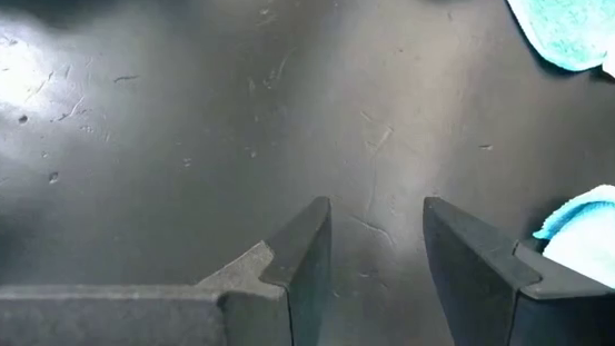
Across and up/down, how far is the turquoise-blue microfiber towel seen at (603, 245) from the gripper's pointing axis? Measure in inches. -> 5 in to the right and 2 in down
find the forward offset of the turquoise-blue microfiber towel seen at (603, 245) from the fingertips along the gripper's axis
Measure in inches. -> about 2 in
